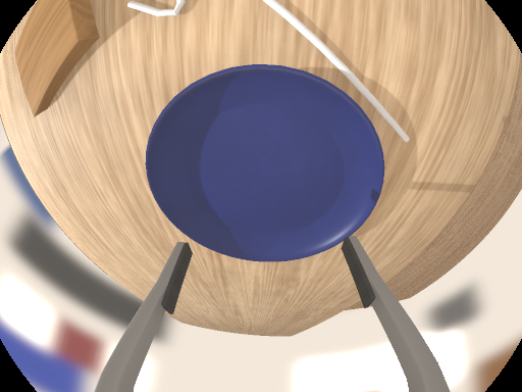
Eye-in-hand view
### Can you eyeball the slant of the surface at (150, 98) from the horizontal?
around 0°

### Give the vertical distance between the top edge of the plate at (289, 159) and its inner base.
around 2.1 cm

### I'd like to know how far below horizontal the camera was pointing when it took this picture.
around 48°

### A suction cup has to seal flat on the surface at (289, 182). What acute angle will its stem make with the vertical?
around 0°

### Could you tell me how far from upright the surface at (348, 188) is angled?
around 67°

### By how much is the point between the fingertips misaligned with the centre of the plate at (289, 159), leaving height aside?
around 1.8 cm

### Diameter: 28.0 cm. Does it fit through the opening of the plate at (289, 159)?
no

